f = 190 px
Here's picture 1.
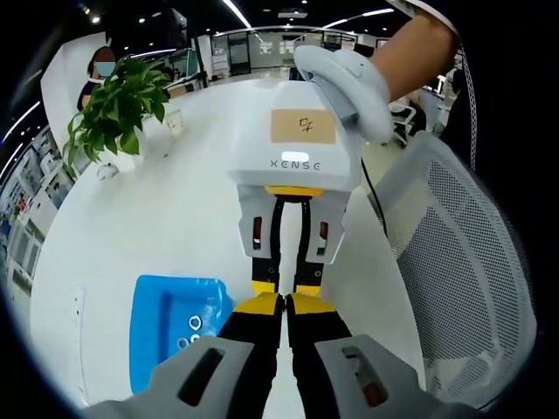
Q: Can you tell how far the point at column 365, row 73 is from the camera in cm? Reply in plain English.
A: The depth is 6cm.
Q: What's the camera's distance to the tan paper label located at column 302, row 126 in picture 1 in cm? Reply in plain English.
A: The tan paper label located at column 302, row 126 in picture 1 sits about 7cm away.
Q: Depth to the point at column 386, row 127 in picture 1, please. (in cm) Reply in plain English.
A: 7cm from the camera.
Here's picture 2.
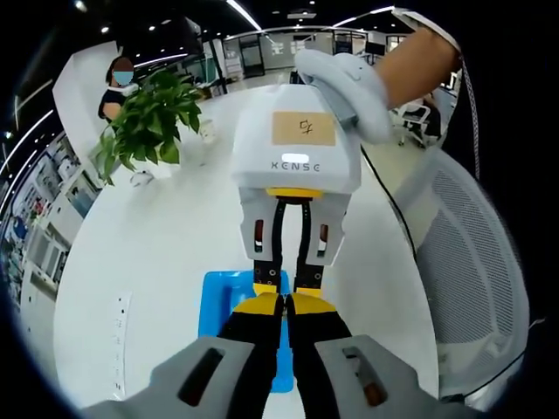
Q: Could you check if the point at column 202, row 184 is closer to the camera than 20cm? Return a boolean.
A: false
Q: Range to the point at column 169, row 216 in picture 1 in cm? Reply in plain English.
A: I'd say 29cm.
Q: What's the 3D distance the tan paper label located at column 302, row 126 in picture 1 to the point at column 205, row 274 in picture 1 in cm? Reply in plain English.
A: Just about 23cm.
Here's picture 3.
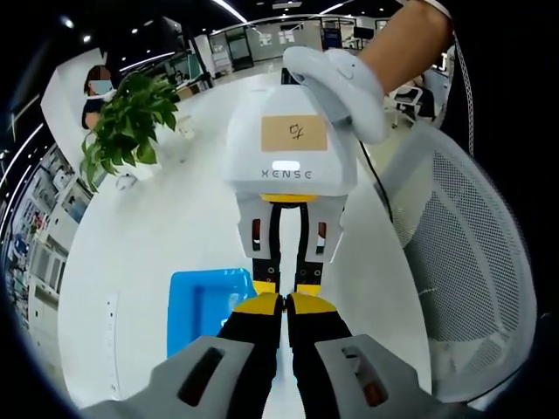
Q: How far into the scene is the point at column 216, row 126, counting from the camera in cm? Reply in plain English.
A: About 62cm from the camera.
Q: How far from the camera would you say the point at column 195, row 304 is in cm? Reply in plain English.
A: 24cm.
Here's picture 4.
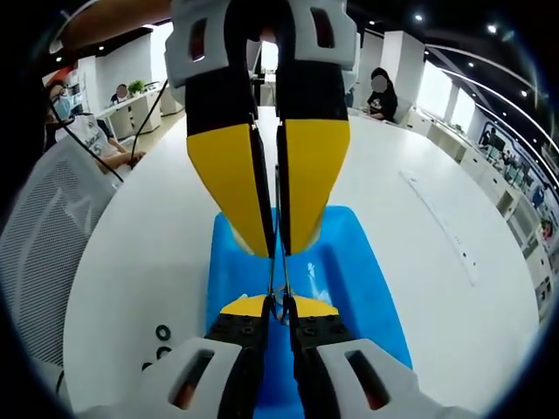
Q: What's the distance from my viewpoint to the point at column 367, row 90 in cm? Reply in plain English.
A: Around 282cm.
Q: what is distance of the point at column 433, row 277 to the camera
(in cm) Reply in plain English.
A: Looks like 17cm.
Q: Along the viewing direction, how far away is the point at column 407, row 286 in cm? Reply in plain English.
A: Looks like 16cm.
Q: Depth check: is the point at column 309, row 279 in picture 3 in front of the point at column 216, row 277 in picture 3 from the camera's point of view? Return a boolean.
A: true
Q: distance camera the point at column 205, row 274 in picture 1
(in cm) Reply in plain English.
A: That's 23cm.
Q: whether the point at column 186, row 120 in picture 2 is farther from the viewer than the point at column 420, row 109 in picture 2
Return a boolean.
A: false
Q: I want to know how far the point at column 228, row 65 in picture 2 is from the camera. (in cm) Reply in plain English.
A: That's 410cm.
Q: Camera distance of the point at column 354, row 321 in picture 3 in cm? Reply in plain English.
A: About 20cm.
